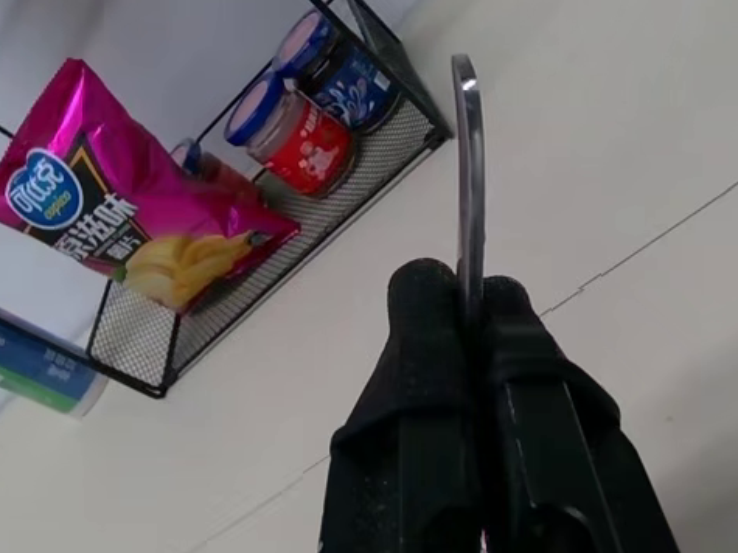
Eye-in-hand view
camera-to-point at (558,81) distance	0.32 m.
camera-to-point at (277,118) distance	0.41 m.
camera-to-point at (280,292) distance	0.42 m.
camera-to-point at (685,166) distance	0.23 m.
camera-to-point at (598,299) distance	0.23 m.
camera-to-point at (612,86) distance	0.29 m.
the point at (597,118) depth	0.28 m.
